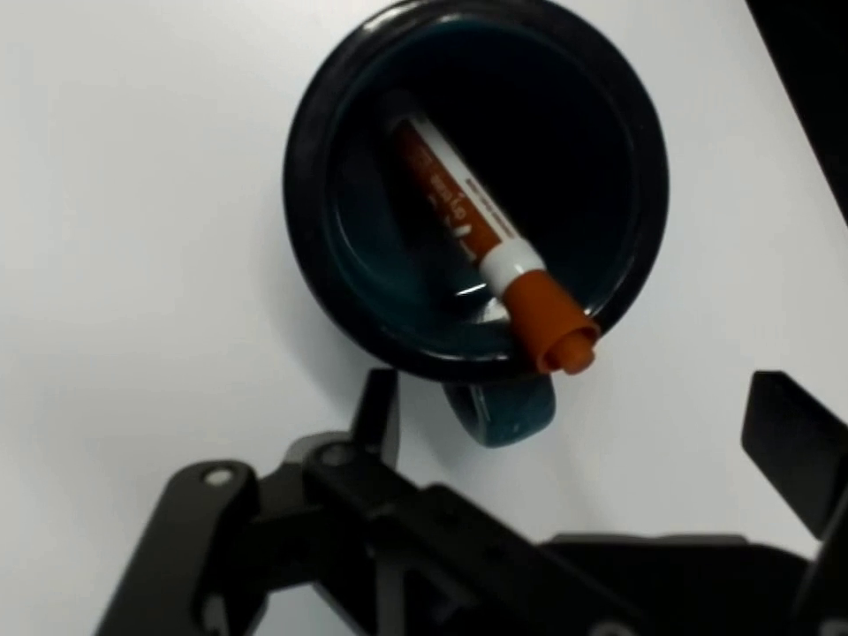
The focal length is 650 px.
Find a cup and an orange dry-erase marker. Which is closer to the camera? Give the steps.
Cup: pixel (524, 85), depth: about 19.3 cm
Orange dry-erase marker: pixel (555, 329), depth: about 15.6 cm
Depths: 15.6 < 19.3
Answer: orange dry-erase marker
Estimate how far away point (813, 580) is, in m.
0.077
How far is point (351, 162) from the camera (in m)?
0.224
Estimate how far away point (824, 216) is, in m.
0.292
